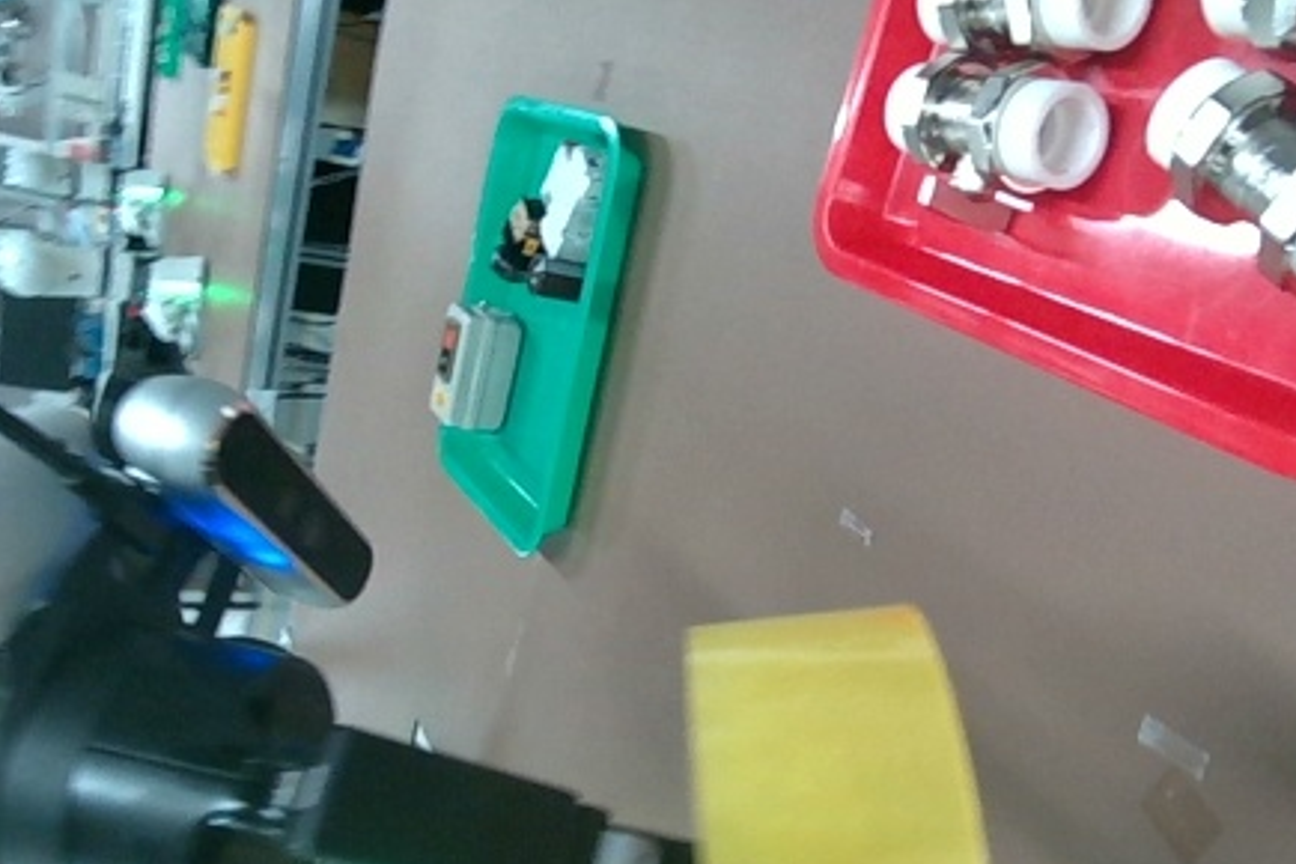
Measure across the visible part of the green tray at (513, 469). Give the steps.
Real size ≈ 33.3 cm
Edge pixels: (497, 529), (576, 110)
Apparent size = sqrt((576 - 497)^2 + (529 - 110)^2) = 426 px
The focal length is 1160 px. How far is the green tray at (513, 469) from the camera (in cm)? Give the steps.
Distance from the camera = focal length * real size / apparent size = 1160 * 33.3 / 426 = 90.7 cm
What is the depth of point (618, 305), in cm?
84.4
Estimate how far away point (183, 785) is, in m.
0.264
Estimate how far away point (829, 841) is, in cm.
19.4
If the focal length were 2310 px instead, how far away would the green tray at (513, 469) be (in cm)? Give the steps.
Distance from the camera = focal length * real size / apparent size = 2310 * 33.3 / 426 = 180.6 cm
